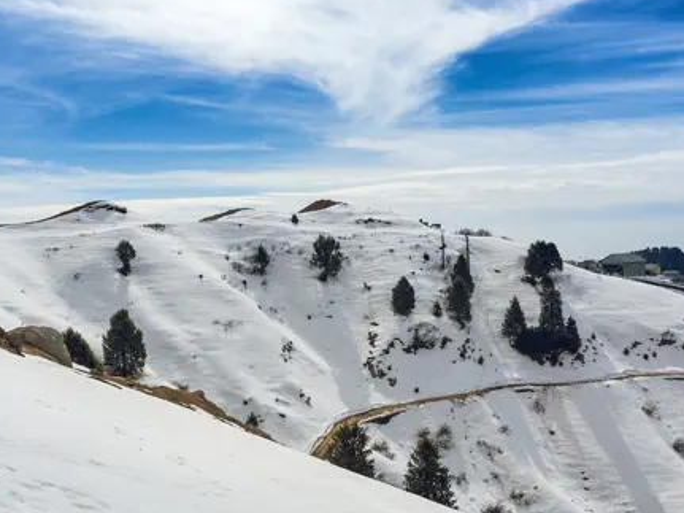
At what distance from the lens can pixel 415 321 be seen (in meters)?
52.3

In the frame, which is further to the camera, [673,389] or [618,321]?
[618,321]

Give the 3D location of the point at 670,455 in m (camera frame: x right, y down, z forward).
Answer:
(20.66, 12.47, 37.10)

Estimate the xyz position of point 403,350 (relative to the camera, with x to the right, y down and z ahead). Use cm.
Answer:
(506, 765, 4909)

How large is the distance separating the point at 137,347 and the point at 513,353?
30.1 meters

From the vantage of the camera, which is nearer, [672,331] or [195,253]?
[672,331]

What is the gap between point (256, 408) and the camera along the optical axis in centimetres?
3730

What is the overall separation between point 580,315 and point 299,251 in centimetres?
2920

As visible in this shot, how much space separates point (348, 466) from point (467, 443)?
14.5m

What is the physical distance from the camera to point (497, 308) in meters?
56.5

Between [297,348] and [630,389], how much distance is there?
2533 cm

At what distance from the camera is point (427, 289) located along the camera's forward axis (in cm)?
5847

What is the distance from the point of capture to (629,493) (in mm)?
34008

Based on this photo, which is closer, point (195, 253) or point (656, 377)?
point (656, 377)

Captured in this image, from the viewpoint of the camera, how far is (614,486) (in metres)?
34.7

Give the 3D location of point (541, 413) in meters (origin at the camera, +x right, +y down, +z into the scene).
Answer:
(14.16, 11.12, 42.14)

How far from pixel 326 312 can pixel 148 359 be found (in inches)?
690

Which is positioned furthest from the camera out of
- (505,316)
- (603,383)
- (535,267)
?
(535,267)

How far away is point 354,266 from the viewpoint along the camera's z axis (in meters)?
64.1

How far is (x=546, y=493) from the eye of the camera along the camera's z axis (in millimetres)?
32974

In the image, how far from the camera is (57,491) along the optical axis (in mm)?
7728

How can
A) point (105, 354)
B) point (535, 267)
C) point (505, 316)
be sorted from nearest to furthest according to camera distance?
point (105, 354) → point (505, 316) → point (535, 267)

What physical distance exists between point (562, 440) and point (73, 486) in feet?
123
